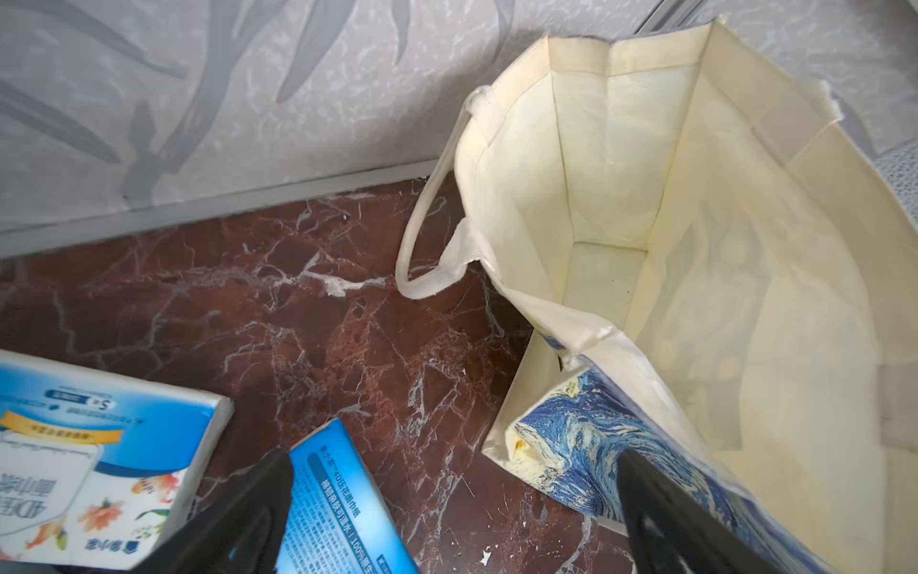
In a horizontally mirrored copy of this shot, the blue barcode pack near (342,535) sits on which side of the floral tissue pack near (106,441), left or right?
left
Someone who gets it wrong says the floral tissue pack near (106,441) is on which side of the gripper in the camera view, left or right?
right
